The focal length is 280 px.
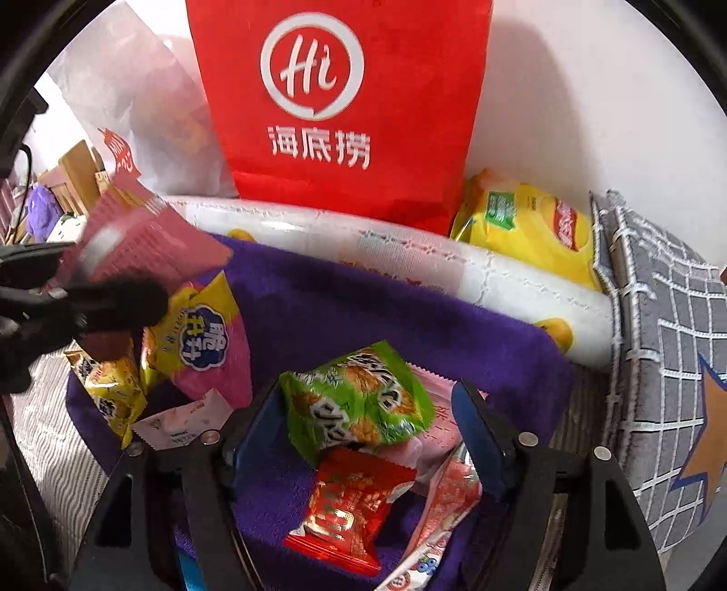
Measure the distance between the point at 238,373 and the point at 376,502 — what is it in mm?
111

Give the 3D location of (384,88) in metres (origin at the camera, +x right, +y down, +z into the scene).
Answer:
(0.009, -0.133, 0.131)

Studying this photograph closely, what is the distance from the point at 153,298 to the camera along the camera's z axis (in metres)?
0.08

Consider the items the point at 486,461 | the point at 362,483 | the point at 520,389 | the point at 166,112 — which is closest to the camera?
the point at 486,461

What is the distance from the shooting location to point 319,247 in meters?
0.19

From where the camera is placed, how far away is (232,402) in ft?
0.50

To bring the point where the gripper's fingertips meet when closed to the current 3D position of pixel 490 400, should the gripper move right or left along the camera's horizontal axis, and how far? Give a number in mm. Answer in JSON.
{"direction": "right", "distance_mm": 73}

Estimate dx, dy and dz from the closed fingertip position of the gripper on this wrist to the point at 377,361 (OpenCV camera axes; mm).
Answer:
(3, -10, 13)

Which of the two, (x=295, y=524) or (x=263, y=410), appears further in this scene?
(x=295, y=524)

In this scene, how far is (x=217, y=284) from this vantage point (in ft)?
0.54

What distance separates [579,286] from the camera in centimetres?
16.6

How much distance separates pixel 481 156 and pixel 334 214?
0.18 metres

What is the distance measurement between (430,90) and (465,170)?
15.8 cm

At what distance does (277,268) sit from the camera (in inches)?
7.90

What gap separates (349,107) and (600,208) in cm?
24.2

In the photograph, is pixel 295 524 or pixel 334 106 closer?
pixel 295 524

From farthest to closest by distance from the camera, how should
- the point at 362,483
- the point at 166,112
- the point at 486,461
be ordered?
1. the point at 166,112
2. the point at 362,483
3. the point at 486,461

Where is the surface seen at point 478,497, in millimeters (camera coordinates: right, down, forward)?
(56, 96, 113)

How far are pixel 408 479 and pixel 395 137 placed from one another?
200 mm

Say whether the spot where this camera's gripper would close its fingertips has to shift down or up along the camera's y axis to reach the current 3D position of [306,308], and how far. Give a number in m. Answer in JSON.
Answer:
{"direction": "up", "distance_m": 0.038}

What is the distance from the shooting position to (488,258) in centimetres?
17.4

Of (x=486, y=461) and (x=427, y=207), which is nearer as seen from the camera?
(x=486, y=461)

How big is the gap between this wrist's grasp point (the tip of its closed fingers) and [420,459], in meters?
0.05

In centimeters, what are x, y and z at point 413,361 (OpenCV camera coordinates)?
(2.8, 3.3, 17.4)

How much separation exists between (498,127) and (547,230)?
0.380 ft

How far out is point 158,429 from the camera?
0.385ft

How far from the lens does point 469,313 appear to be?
0.558 ft
